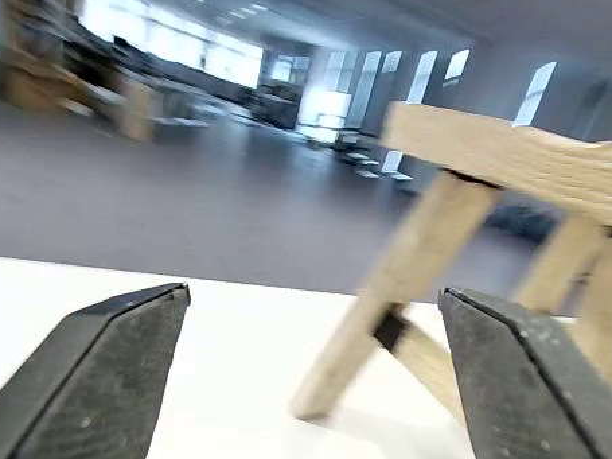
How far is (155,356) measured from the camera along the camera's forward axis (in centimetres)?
8.5

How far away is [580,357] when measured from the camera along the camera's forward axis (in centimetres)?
6.0

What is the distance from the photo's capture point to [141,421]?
0.081 metres

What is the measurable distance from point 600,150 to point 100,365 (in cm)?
20.8

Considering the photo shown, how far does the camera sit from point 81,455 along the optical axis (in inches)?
2.33

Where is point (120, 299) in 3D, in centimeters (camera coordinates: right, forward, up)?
(-3.5, 7.8, -1.4)

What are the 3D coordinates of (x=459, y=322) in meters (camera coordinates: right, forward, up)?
(0.034, 0.087, -0.020)

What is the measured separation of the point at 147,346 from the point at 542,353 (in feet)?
0.236

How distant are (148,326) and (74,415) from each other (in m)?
0.024

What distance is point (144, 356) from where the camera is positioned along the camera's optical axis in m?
0.081

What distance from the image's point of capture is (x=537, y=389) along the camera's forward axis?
0.190 feet

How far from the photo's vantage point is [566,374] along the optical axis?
0.057 meters

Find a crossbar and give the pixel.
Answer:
[425, 360]

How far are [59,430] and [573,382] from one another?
0.073m

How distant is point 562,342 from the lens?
62 millimetres
